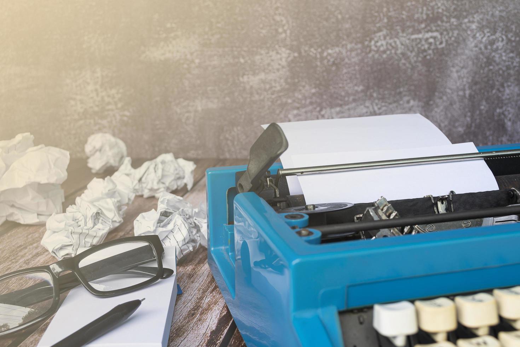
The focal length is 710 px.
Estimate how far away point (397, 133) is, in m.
0.426
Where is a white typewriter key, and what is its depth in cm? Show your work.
Location: (437, 317)
Opposite edges: (423, 300), (447, 338)
Size in pixels = sqrt((447 - 423)**2 + (338 - 300)**2) = 45 px
True size ~ 1.7 cm
Distance = focal length * true size / size in pixels = 710 * 1.7 / 45 = 26.8 cm
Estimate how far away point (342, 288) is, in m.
0.281
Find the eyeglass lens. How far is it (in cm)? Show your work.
Location: (119, 266)
Opposite edges: (82, 273), (156, 258)
Size in pixels = sqrt((156 - 82)**2 + (273 - 258)**2) = 76 px
True size ~ 4.3 cm
Distance = focal length * true size / size in pixels = 710 * 4.3 / 76 = 40.2 cm
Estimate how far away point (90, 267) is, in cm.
39.8
